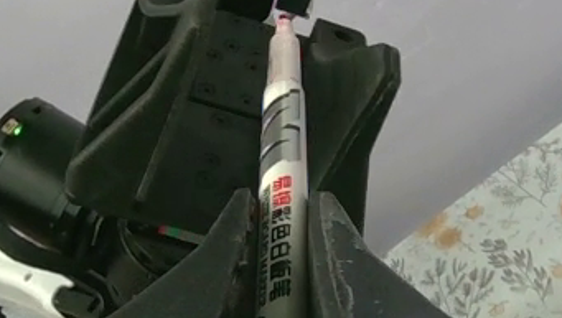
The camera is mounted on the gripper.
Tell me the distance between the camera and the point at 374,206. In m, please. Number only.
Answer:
0.817
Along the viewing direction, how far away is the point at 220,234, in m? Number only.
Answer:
0.117
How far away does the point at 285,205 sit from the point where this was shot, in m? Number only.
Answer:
0.132
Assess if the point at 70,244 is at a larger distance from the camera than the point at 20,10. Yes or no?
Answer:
No.
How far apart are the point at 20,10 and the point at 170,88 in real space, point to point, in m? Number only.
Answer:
0.546
